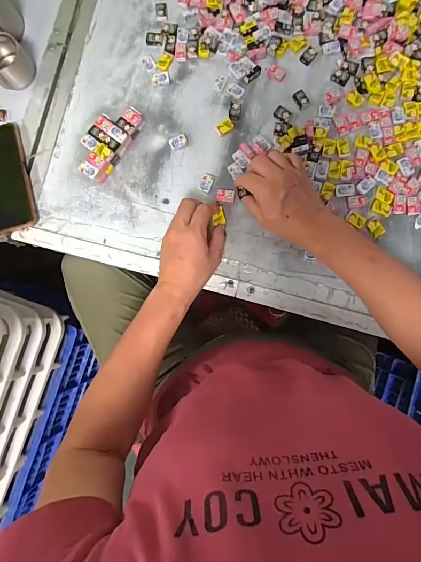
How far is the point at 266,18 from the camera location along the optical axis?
0.508 metres

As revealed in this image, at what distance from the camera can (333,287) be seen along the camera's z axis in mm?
492

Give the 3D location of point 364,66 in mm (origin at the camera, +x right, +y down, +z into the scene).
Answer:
(229, -320, 496)

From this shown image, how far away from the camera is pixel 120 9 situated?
1.758 feet

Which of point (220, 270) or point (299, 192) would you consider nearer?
point (299, 192)

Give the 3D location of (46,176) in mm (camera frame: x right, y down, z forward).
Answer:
(-255, -164, 533)

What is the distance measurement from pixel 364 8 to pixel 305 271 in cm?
39.6

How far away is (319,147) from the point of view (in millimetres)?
493

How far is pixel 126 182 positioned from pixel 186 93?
0.550 feet

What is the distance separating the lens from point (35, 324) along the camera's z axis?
0.624 metres

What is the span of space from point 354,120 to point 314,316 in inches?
11.63

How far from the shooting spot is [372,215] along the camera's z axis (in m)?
0.487

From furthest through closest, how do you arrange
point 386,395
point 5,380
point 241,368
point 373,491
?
1. point 386,395
2. point 5,380
3. point 241,368
4. point 373,491

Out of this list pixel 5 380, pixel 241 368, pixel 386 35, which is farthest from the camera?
pixel 5 380

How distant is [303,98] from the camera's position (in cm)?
50.2

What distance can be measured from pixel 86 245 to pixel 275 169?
30.0 cm

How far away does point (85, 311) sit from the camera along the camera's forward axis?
22.88 inches

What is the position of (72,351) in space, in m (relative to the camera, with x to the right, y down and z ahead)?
(-0.310, 0.155, 0.780)

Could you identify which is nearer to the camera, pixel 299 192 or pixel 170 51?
pixel 299 192

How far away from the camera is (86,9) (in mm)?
539

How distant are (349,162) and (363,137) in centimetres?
4.4

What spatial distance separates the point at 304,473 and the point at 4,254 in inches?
45.52
